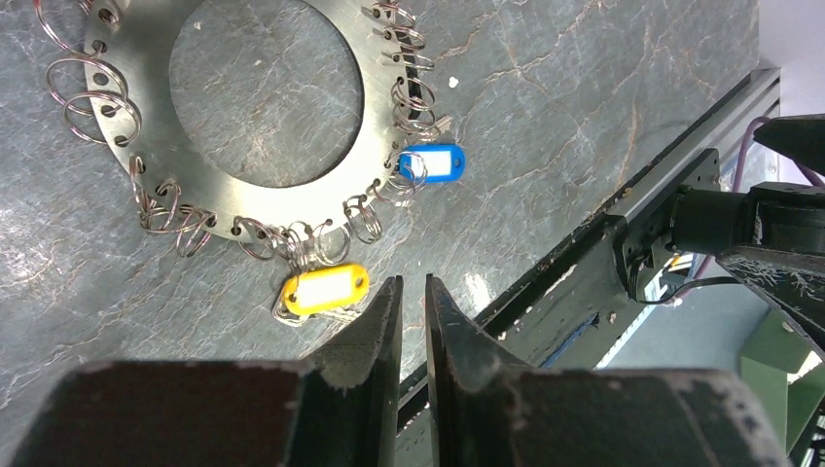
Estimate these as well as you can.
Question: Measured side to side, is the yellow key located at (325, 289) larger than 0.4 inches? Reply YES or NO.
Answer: YES

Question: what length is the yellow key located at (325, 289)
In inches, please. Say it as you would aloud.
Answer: two inches

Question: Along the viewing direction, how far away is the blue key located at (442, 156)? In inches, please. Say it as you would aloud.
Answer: ten inches

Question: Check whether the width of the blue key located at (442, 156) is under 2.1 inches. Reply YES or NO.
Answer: YES

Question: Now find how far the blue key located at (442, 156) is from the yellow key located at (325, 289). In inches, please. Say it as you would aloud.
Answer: four inches

